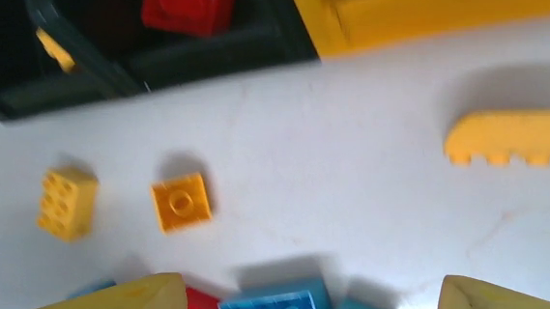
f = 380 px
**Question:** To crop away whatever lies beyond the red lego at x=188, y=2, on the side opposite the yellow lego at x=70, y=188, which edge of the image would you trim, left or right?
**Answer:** right

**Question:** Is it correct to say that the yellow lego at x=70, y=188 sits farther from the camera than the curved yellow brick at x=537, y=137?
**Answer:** yes

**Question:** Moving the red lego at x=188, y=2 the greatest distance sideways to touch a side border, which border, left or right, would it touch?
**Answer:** right

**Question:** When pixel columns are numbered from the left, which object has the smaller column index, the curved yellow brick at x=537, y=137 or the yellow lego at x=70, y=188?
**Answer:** the yellow lego

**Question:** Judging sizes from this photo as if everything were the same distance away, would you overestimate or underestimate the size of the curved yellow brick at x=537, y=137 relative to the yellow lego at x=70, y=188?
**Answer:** overestimate

